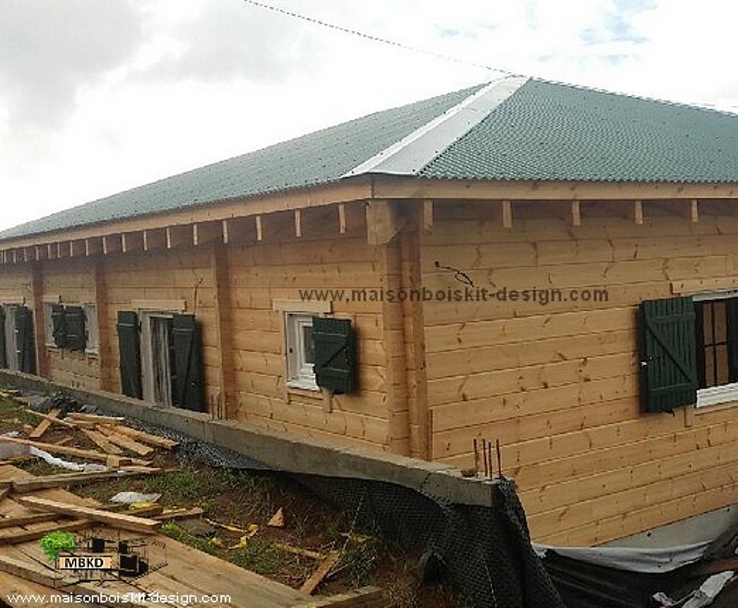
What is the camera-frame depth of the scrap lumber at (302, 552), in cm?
494.5
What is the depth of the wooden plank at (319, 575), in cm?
455.9
